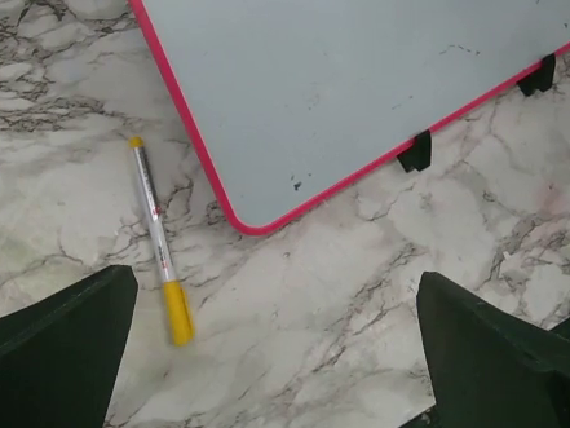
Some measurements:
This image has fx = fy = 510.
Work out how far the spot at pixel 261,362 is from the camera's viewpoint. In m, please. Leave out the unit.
0.35
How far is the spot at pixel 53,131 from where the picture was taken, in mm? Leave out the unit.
337
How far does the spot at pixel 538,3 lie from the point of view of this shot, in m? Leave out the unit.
0.41
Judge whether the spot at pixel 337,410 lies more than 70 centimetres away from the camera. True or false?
False
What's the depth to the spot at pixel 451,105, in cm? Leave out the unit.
39
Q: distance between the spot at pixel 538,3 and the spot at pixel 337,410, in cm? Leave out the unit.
36
